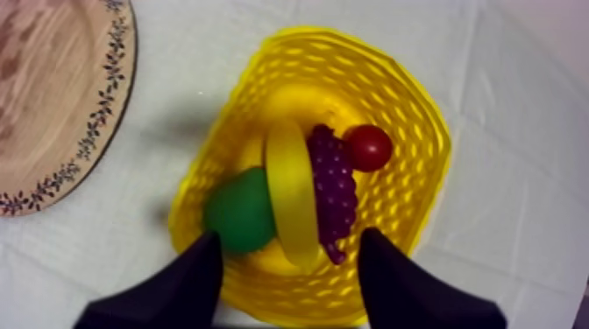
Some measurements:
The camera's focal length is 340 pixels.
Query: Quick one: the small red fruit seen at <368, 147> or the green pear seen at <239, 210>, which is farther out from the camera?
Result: The small red fruit.
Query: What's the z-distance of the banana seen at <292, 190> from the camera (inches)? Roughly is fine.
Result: Roughly 10 inches.
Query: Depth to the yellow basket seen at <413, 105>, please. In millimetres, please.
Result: Roughly 279 millimetres.
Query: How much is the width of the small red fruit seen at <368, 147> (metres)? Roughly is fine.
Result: Roughly 0.04 metres.
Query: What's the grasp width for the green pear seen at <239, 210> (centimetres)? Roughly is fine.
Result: Roughly 6 centimetres.
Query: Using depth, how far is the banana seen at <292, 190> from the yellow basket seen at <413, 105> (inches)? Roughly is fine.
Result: Roughly 5 inches.
